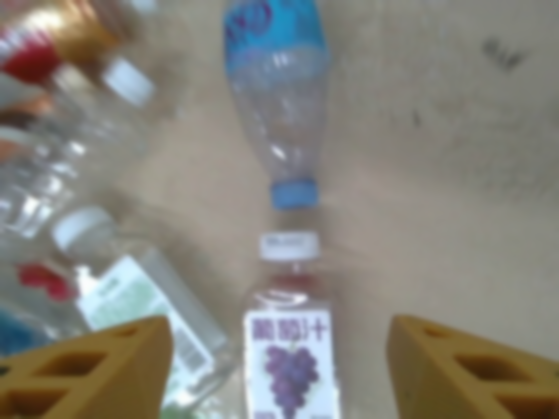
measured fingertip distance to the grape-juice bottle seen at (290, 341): 127 mm
